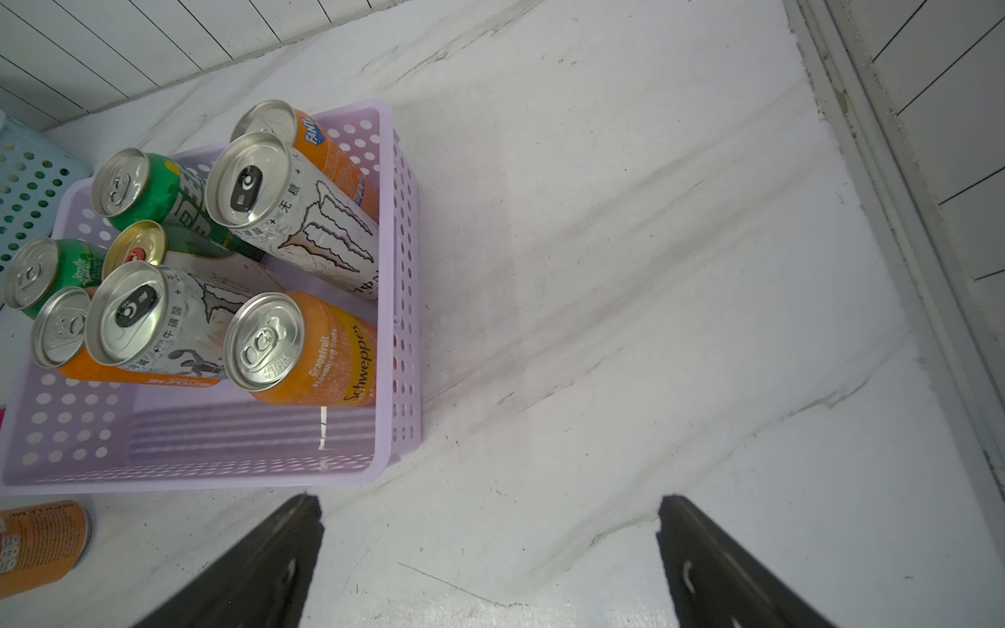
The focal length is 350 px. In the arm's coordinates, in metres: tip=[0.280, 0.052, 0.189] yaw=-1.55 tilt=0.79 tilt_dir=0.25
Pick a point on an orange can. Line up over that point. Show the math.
Orange can: at (298, 347)
Spot straight below the gripper: (542, 462)
Offset right in the image: about -0.125 m
Offset up in the image: about 0.061 m
Image right, in the arm's axes = (cos(yaw), sin(yaw)) = (cos(-1.55), sin(-1.55)) = (0.021, -1.000)
Image up, in the arm's axes = (-sin(yaw), cos(yaw)) = (1.000, 0.021)
Move = offset right * image right + offset up * image up = -0.125 * (0.021, -1.000) + 0.061 * (1.000, 0.021) = (0.058, 0.126) m
New position = tip + move = (0.280, 0.052) + (0.058, 0.126) = (0.338, 0.178) m
Distance to move = sqrt(0.058^2 + 0.126^2) = 0.139 m
Lined up already (within 0.02 m)? 0.139 >= 0.02, so no
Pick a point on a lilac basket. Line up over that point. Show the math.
Lilac basket: at (89, 437)
Spot straight below the gripper: (542, 462)
Offset right in the image: about -0.406 m
Offset up in the image: about 0.009 m
Image right, in the arm's axes = (cos(yaw), sin(yaw)) = (cos(-1.55), sin(-1.55)) = (0.021, -1.000)
Image up, in the arm's axes = (-sin(yaw), cos(yaw)) = (1.000, 0.021)
Move = offset right * image right + offset up * image up = -0.406 * (0.021, -1.000) + 0.009 * (1.000, 0.021) = (0.000, 0.406) m
New position = tip + move = (0.280, 0.052) + (0.000, 0.406) = (0.280, 0.458) m
Distance to move = sqrt(0.000^2 + 0.406^2) = 0.406 m
Lined up already (within 0.02 m)? 0.406 >= 0.02, so no
